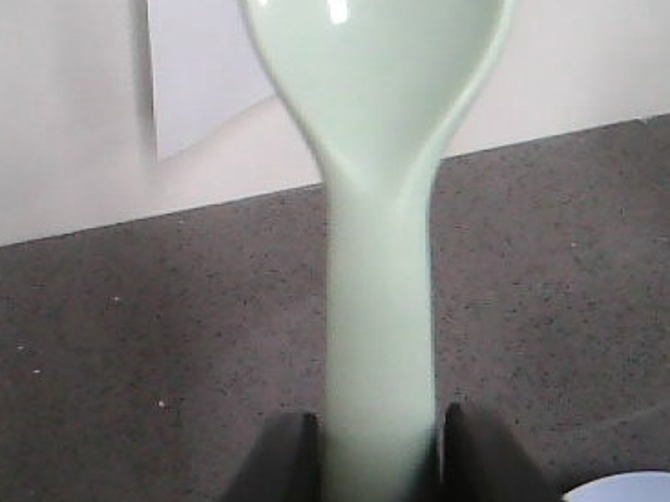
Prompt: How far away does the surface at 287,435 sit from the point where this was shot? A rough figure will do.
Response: 11 centimeters

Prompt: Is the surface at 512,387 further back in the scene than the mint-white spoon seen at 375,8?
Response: yes

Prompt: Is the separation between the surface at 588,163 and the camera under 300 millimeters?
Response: no

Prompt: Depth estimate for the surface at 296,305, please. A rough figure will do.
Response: 59 centimeters

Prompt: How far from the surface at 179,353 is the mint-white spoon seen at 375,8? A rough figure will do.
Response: 45 centimeters

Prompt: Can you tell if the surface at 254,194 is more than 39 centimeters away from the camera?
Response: yes

